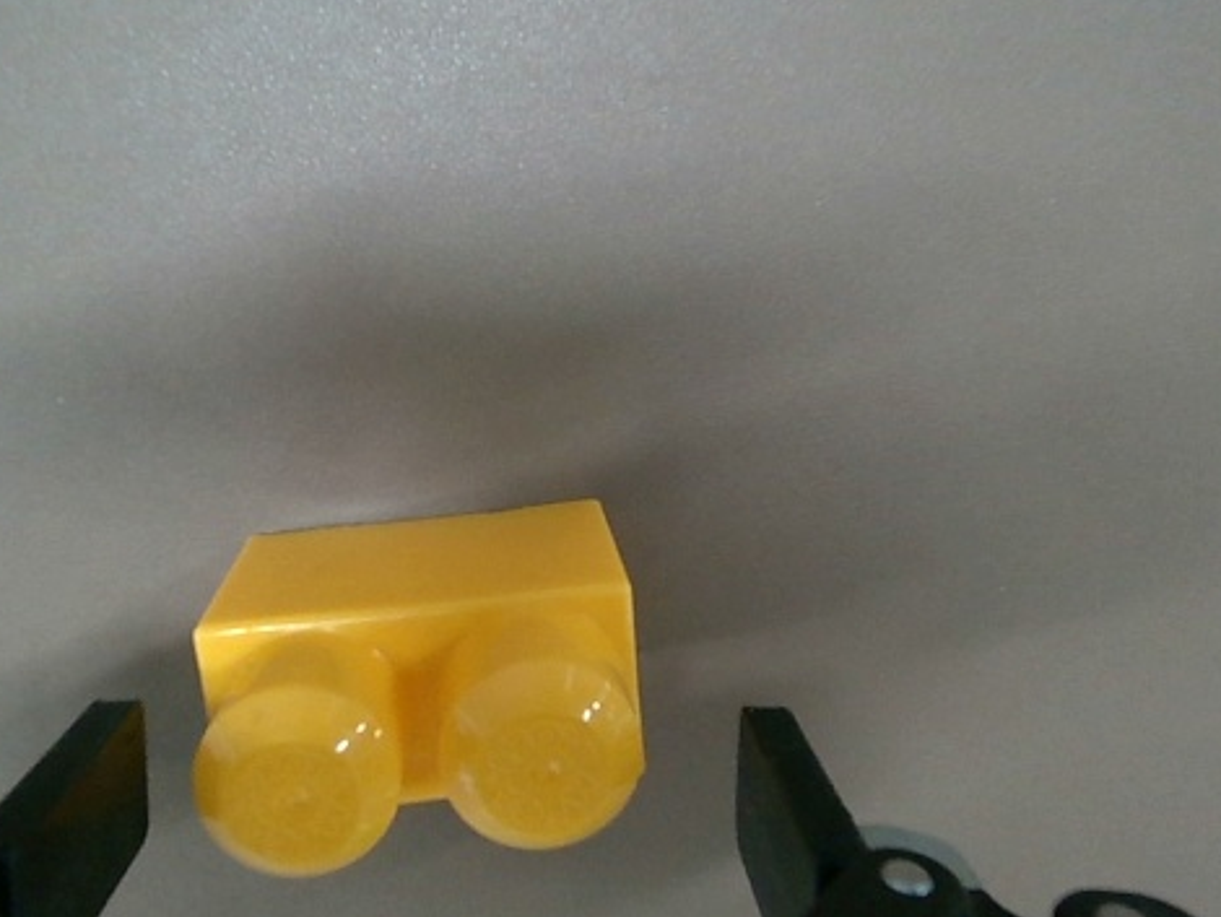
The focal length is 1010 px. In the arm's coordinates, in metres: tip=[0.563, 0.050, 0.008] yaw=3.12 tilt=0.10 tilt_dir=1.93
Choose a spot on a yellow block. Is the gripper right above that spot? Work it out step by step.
Yellow block: at (424, 689)
Spot straight below the gripper: (446, 729)
Error right in the image: about -0.002 m
Error up in the image: about 0.020 m
Image right, in the arm's axes = (cos(yaw), sin(yaw)) = (cos(3.12), sin(3.12)) = (-1.000, 0.022)
Image up, in the arm's axes = (-sin(yaw), cos(yaw)) = (-0.022, -1.000)
Move = error right * image right + error up * image up = -0.002 * (-1.000, 0.022) + 0.020 * (-0.022, -1.000) = (0.002, -0.020) m
Goal = tip + move = (0.563, 0.050) + (0.002, -0.020) = (0.565, 0.030) m
Length of the move = sqrt(0.002^2 + (-0.020)^2) = 0.02010 m
Lined up (within 0.02 m)? 0.02010 >= 0.02, so no
